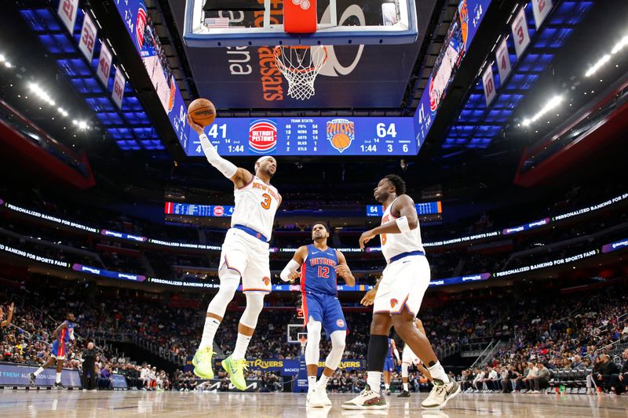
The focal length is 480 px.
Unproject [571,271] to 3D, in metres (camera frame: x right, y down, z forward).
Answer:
(17.14, 4.17, 31.98)

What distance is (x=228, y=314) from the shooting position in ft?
120

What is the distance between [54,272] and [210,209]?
11096 millimetres

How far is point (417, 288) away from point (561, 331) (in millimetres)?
24673

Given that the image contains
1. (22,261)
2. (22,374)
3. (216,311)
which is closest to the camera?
(216,311)

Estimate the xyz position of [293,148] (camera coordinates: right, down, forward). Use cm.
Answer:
(-80, -233, 1856)

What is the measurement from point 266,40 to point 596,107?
21.8 m

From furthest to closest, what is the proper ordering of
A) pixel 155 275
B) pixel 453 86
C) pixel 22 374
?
pixel 155 275 > pixel 453 86 > pixel 22 374

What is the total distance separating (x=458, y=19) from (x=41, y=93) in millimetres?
19752

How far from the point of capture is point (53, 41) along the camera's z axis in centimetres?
1728

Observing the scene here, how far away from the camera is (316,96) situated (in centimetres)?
1997

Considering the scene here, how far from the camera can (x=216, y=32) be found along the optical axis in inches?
287

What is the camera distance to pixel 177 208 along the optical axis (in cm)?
3575

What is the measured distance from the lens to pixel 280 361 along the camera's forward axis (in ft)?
91.5

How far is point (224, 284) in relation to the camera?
4.97m

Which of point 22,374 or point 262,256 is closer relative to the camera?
point 262,256

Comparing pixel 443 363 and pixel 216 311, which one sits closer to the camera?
pixel 216 311

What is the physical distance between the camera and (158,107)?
18250 millimetres

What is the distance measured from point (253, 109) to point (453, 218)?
23.5 meters

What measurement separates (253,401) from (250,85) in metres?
14.6

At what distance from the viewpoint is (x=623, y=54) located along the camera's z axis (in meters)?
20.8

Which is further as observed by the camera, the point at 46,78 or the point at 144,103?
the point at 46,78

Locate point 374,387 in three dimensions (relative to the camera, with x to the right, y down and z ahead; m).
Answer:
(0.57, 1.70, 4.58)
